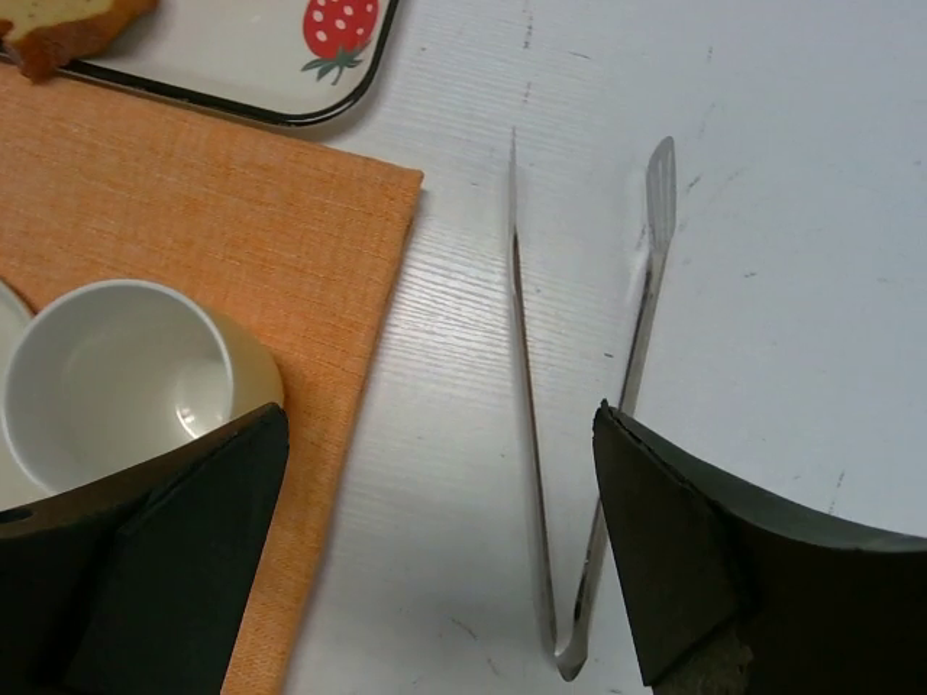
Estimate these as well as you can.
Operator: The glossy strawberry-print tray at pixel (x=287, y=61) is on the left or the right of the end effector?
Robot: left
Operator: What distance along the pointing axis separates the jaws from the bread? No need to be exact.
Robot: ~218 mm
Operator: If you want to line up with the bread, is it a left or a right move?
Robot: left
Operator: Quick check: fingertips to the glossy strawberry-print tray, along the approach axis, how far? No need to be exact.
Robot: ~244 mm
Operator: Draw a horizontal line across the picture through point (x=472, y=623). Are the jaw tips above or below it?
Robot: above
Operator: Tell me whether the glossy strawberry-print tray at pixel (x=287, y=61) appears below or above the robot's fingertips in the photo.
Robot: above
